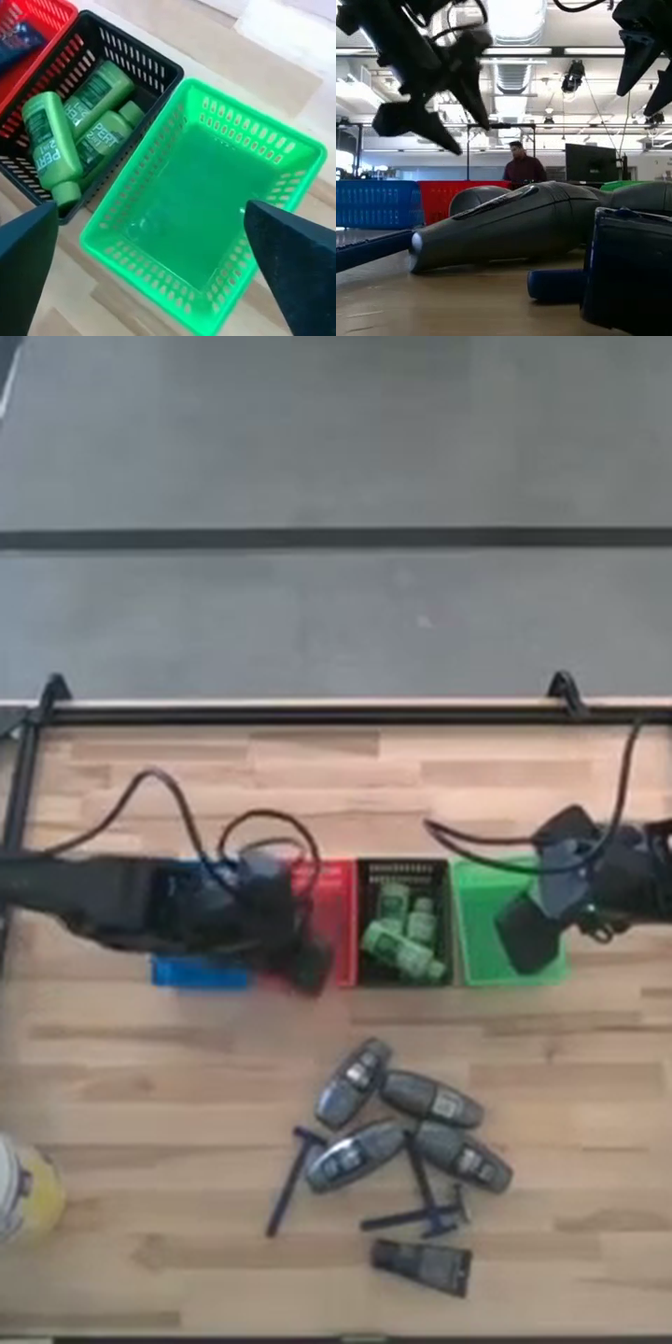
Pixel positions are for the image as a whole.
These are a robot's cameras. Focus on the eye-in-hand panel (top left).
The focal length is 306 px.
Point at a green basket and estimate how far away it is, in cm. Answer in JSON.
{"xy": [271, 140], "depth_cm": 22.7}
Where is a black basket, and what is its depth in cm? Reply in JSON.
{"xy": [141, 56], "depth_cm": 25.6}
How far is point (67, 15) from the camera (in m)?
0.28
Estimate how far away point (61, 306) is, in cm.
27.3
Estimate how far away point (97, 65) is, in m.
0.31
